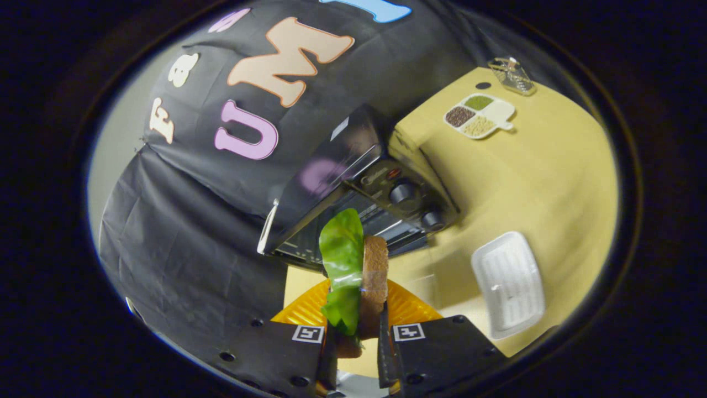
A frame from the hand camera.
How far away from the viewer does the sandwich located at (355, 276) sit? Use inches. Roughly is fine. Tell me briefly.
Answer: Estimated at 4 in.
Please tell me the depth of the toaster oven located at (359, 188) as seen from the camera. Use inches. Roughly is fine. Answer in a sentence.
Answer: Its depth is about 7 in.
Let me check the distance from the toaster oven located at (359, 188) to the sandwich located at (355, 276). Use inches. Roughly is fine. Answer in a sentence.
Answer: It comes to 4 in.
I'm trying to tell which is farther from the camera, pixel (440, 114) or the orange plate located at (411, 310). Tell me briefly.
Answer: Pixel (440, 114), I'd say.
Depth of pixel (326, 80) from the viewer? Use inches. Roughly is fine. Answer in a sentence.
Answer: That's 17 in.
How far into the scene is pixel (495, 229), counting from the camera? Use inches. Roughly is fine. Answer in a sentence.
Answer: Its depth is about 8 in.
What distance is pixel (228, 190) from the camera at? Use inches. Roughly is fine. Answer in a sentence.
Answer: I'd say 32 in.
